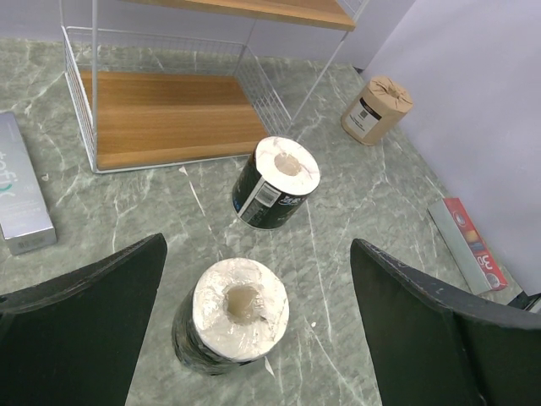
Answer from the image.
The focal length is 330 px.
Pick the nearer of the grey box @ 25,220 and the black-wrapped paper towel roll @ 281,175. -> The grey box.
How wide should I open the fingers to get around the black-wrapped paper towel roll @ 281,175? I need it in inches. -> 3.6 inches.
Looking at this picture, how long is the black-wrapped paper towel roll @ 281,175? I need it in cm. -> 13.5 centimetres.
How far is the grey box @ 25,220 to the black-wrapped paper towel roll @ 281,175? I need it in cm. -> 29.0 centimetres.
